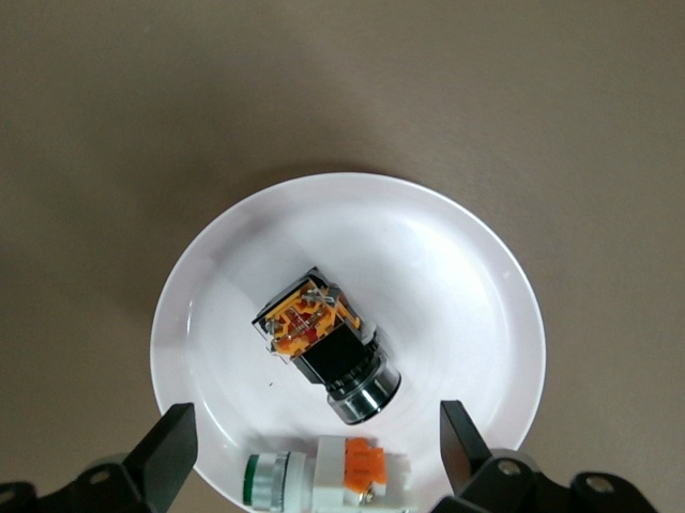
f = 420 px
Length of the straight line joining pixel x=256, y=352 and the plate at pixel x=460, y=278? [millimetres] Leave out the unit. 107
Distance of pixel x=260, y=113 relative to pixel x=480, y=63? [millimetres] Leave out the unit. 100
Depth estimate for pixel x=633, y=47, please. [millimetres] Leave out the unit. 179
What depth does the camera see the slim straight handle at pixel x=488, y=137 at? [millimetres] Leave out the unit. not visible
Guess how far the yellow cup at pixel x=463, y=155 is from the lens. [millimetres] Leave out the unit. not found
